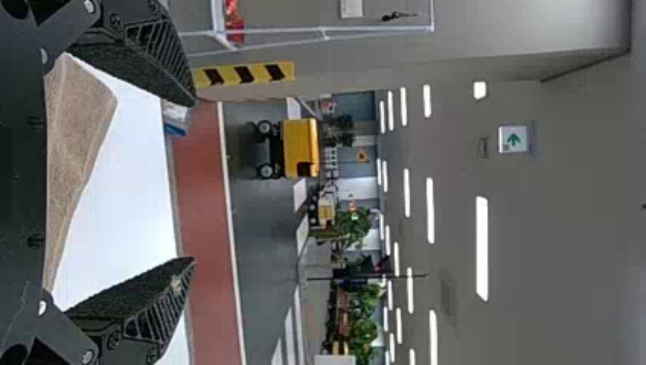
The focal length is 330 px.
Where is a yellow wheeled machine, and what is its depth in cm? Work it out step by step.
Pixel: (293, 134)
Edges: (287, 120), (287, 177)
Size in the image = 177 − 120 = 57 px
True size ≈ 69.5 cm
Depth = focal length × true size ÷ size in the image = 330 × 69.5 ÷ 57 = 402.4 cm
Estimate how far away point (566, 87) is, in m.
2.363
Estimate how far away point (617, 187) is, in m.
1.958
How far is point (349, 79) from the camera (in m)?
2.243
